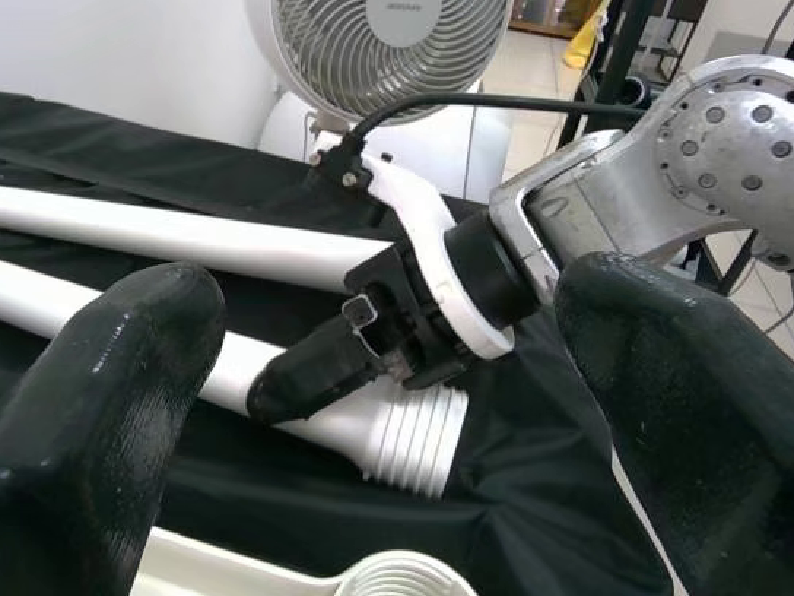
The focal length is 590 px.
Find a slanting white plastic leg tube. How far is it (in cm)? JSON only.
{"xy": [295, 256], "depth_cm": 32.2}
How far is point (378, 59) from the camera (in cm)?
60.4
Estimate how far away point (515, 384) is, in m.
0.321
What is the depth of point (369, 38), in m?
0.588
